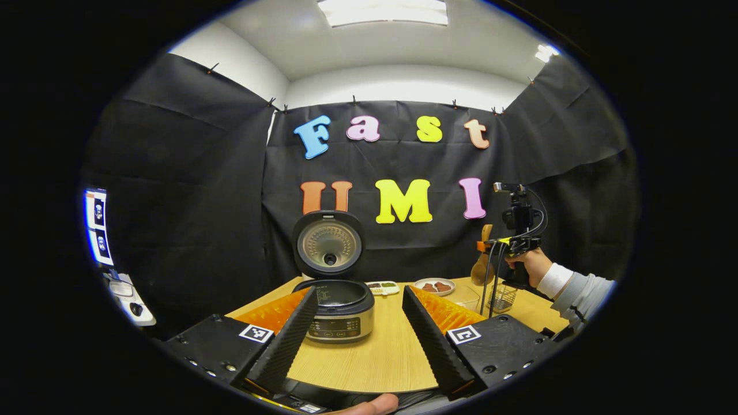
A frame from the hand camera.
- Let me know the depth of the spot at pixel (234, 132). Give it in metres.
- approx. 0.832 metres
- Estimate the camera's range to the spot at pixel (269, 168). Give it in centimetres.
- approx. 110.3 centimetres
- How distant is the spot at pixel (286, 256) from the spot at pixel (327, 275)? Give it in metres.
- approx. 0.660 metres
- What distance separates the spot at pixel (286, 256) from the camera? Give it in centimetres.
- approx. 104.5 centimetres
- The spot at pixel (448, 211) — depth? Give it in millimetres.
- approx. 1092 millimetres
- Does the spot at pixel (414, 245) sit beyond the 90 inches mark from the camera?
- no
